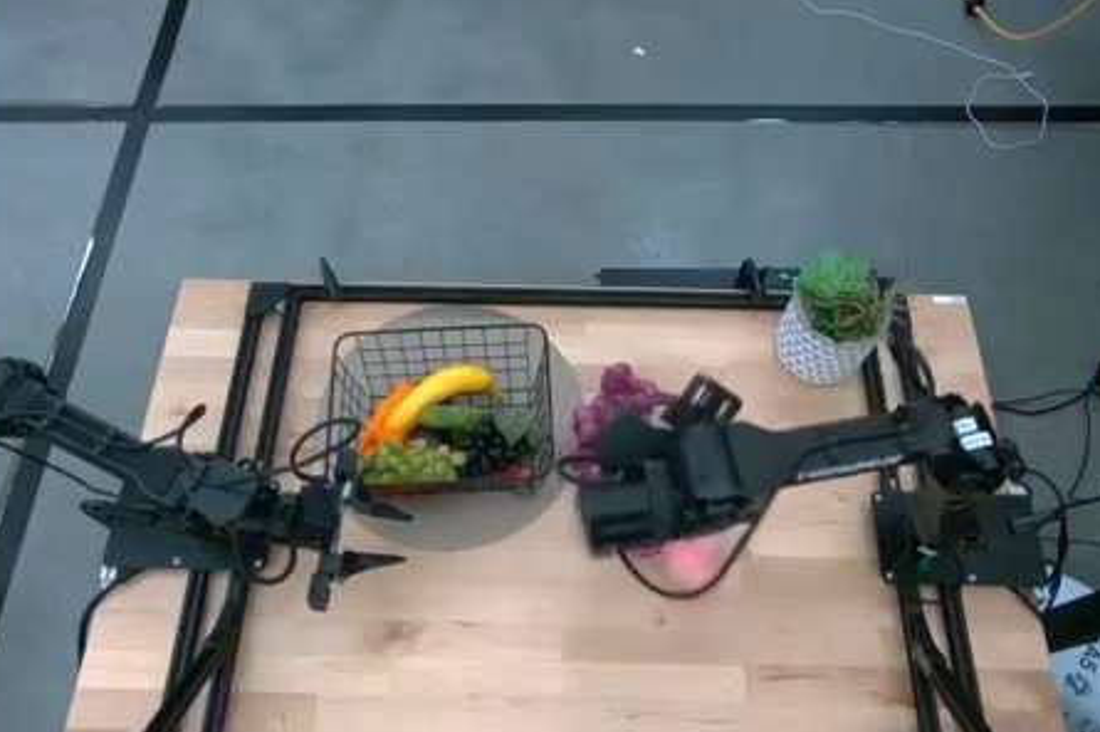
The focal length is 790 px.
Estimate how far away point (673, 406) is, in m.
0.794
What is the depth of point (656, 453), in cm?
67.1
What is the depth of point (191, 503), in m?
0.836
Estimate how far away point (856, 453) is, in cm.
62.5
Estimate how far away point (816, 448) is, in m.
0.627
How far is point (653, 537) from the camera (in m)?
0.681
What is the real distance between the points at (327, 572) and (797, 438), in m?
0.515
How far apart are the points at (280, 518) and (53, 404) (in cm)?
26.7
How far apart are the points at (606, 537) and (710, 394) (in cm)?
18.8
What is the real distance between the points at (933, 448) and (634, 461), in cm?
25.7
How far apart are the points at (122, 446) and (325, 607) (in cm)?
28.1
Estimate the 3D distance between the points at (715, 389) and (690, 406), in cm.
2.9
